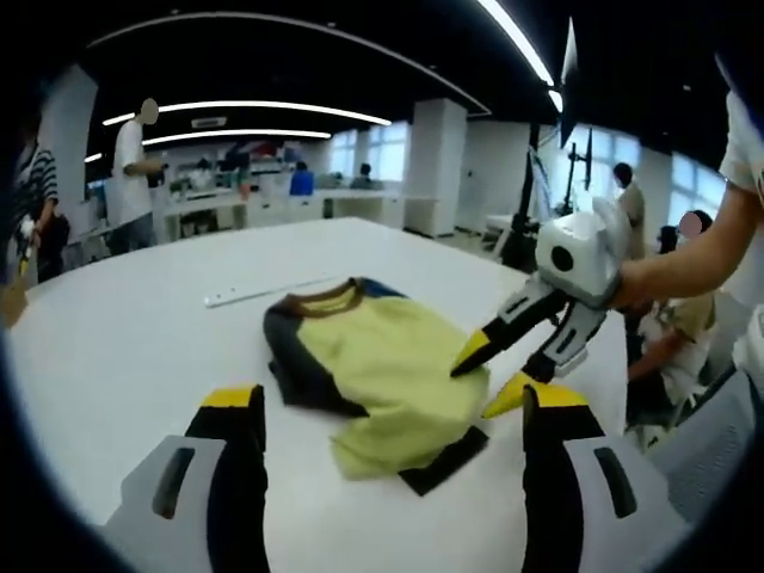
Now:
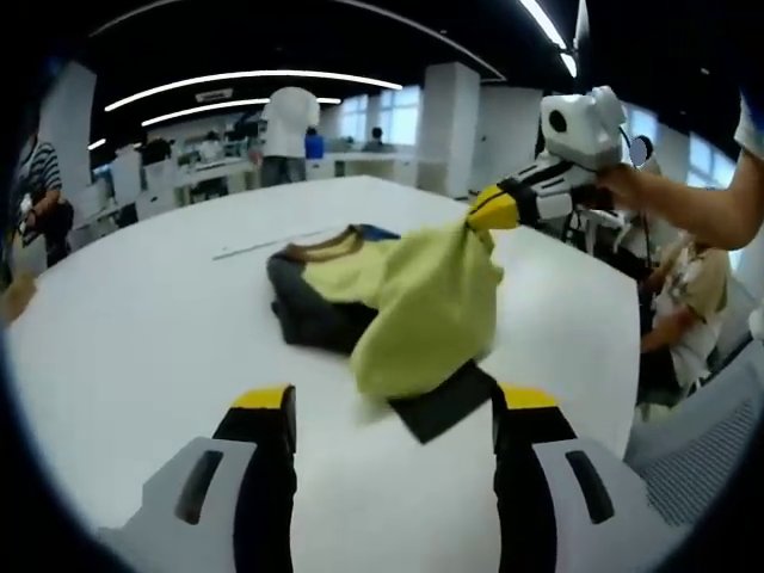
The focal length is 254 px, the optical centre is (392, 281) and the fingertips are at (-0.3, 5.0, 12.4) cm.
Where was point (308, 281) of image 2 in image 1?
[306, 339]
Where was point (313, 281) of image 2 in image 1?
[311, 339]
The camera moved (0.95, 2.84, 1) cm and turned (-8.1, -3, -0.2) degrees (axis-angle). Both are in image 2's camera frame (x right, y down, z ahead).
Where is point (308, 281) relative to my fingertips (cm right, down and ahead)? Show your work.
In image 1: (306, 339)
Lens distortion: too large to triangulate
Depth ≈ 30.7 cm
Right of the camera ≈ -10.5 cm
Down from the camera ≈ -0.1 cm
From the fingertips = (right, down, depth) - fingertips = (-10.5, -0.1, 30.7) - (-0.3, 5.0, 12.4) = (-10.2, -5.1, 18.3) cm
Between the fingers? no
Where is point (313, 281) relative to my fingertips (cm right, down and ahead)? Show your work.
In image 1: (311, 339)
Lens distortion: too large to triangulate
Depth ≈ 30.8 cm
Right of the camera ≈ -9.9 cm
Down from the camera ≈ -0.1 cm
From the fingertips = (right, down, depth) - fingertips = (-9.9, -0.1, 30.8) - (-0.3, 5.0, 12.4) = (-9.6, -5.1, 18.4) cm
Between the fingers? no
